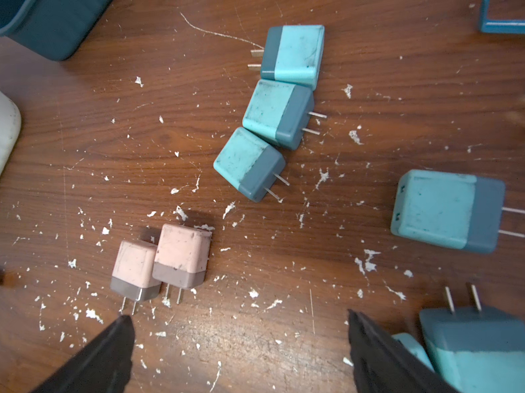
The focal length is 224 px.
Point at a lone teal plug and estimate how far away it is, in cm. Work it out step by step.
Pixel: (450, 210)
Endpoints: (454, 248), (467, 175)
Apparent size = √((467 - 454)² + (248 - 175)²) = 74 px
True size ≈ 4.2 cm
Distance from the camera = focal length × true size / apparent size = 224 × 4.2 / 74 = 12.7 cm
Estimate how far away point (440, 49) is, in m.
0.167
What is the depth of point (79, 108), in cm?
29.7
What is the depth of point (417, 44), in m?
0.173
